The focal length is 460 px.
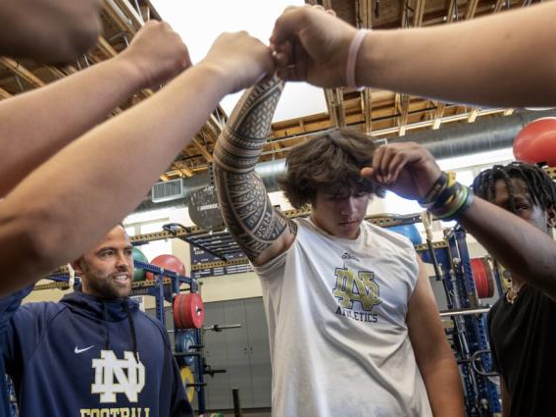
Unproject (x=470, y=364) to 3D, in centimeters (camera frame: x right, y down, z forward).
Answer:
(183, 150, 470)

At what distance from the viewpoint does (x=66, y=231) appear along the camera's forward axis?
44cm

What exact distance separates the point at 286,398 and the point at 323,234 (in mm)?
483

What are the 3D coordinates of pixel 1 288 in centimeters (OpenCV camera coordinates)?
(-29, 8, 46)

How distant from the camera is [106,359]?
1734 mm

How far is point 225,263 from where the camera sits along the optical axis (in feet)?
19.8

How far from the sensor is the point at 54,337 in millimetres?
1686

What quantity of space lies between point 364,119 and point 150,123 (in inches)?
313

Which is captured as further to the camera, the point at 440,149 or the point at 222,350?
the point at 222,350

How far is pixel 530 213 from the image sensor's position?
1.59 metres

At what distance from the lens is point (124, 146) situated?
0.47 meters

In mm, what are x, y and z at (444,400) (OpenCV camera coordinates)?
(457, 536, 1348)

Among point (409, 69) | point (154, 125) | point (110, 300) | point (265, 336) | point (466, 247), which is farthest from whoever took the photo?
point (265, 336)

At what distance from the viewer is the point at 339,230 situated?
1464mm

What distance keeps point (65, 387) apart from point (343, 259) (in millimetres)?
1084

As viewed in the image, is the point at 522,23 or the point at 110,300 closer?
the point at 522,23

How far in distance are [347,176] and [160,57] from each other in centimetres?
87

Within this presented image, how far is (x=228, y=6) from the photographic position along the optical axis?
429 cm

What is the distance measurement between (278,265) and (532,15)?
90 centimetres

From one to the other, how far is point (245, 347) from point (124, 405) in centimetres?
813

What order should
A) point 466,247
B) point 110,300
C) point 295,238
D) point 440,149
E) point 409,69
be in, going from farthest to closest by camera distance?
point 440,149, point 466,247, point 110,300, point 295,238, point 409,69

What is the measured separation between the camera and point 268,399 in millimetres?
9280

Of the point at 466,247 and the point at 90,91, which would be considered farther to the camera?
the point at 466,247
